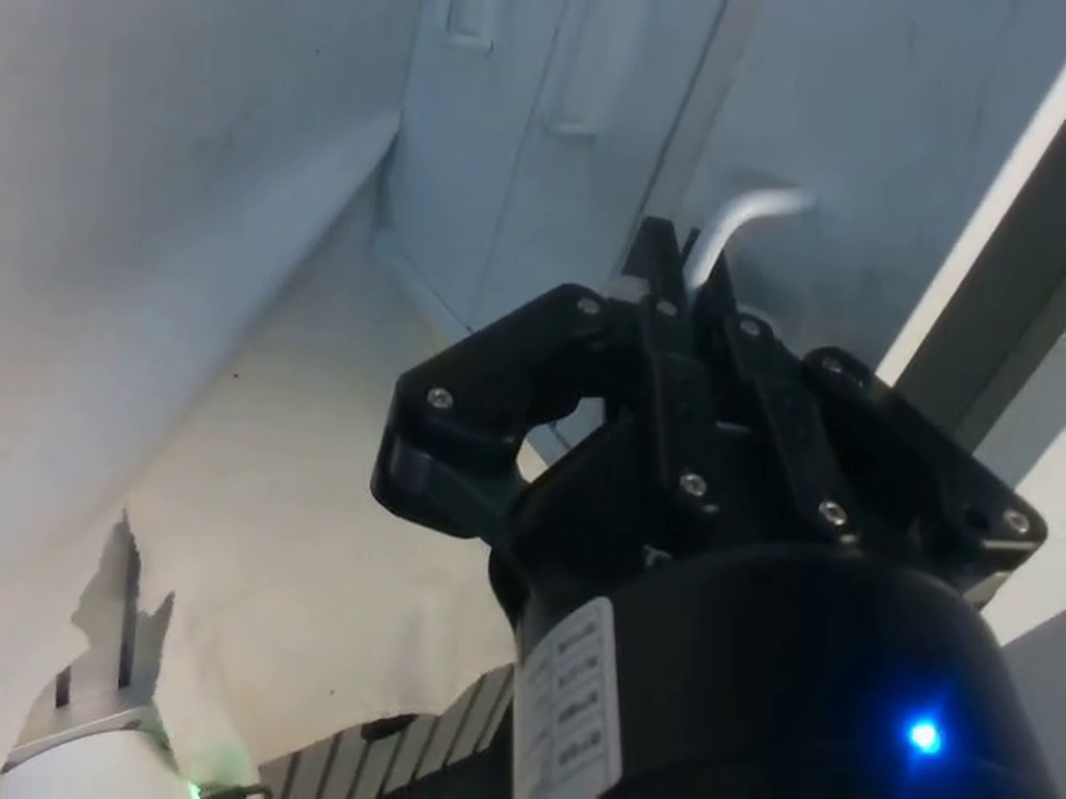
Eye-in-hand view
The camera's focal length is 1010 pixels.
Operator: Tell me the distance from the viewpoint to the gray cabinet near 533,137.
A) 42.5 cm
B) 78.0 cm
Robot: A
